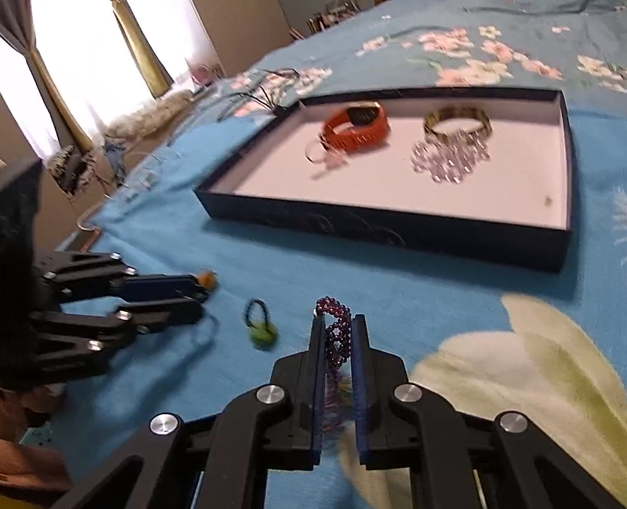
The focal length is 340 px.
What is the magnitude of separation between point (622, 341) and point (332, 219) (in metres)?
0.18

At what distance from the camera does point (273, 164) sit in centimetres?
34.7

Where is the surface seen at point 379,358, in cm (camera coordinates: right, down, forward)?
(1.9, 3.0, 9.3)

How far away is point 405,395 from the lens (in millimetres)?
73

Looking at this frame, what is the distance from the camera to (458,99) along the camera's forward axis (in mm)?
281

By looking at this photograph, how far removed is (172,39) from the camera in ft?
7.08

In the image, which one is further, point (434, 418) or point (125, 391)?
point (125, 391)

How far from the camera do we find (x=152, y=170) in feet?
1.63

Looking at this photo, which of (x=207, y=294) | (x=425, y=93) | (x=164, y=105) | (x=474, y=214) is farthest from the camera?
(x=164, y=105)

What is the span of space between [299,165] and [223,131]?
0.767 ft

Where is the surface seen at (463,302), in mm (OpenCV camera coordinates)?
(77, 25, 164)

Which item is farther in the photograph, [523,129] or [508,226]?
[523,129]

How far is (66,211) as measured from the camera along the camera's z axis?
1.70 metres

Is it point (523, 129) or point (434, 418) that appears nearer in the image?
point (434, 418)

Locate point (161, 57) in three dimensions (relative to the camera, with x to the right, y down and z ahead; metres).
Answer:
(-1.212, -1.516, 2.164)

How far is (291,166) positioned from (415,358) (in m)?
0.24

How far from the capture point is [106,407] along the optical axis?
0.20 metres

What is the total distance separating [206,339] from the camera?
0.21 meters

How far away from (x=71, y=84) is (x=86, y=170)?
71.0 centimetres

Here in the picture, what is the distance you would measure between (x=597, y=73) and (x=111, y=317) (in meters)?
0.86

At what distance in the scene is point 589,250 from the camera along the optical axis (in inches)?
5.81

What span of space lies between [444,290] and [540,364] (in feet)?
0.22

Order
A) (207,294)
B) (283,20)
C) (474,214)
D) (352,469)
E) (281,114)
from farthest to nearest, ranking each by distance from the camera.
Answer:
(283,20)
(281,114)
(207,294)
(474,214)
(352,469)
